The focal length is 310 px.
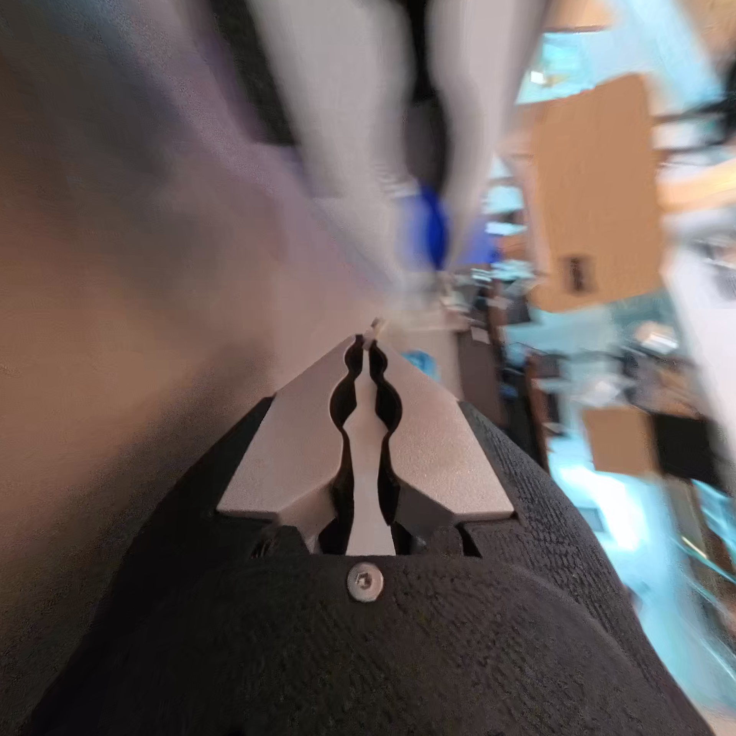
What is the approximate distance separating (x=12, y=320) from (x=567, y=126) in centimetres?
70.4

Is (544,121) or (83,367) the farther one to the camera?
(544,121)

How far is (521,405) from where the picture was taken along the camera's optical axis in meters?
1.672

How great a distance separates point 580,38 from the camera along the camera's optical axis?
3962 mm

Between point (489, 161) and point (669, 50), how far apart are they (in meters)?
5.067

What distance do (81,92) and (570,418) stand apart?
4.067 metres

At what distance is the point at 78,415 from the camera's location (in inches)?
3.03

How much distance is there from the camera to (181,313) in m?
0.106

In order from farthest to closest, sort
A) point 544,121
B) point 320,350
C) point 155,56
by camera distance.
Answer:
point 544,121, point 320,350, point 155,56

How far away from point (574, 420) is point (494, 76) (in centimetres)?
399.5

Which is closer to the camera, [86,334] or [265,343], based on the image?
[86,334]

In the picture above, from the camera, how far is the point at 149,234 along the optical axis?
0.329 feet

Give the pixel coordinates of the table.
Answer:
(119, 318)

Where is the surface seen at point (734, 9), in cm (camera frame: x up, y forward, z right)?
(350.1, 301.8, 358.0)

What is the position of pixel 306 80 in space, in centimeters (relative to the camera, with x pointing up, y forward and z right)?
(6.5, 7.0, -1.4)

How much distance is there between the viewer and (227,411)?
0.381 ft

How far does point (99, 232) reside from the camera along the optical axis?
88 mm

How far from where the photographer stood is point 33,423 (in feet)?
0.229
